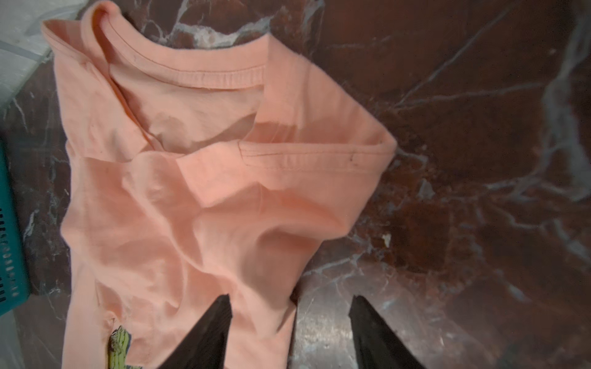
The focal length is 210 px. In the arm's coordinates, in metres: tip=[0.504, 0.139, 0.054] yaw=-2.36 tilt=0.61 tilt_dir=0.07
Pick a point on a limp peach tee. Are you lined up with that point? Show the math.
Limp peach tee: at (231, 159)
Going straight down, the gripper lands at: (314, 268)
Gap right in the image ≈ -0.049 m
Gap up in the image ≈ 0.063 m
Image right, in the arm's axes = (cos(yaw), sin(yaw)) = (cos(-2.36), sin(-2.36)) = (-0.710, -0.704)
Image up, in the arm's axes = (-sin(yaw), cos(yaw)) = (0.704, -0.710)
Move = gap right × image right + gap up × image up = -0.049 × (-0.710, -0.704) + 0.063 × (0.704, -0.710) = (0.079, -0.010) m
New position = tip + move = (0.504, 0.139) + (0.079, -0.010) = (0.583, 0.129) m
Length of the move = √(0.079² + (-0.010)²) = 0.080 m
Lined up (within 0.02 m)? 0.080 ≥ 0.02, so no
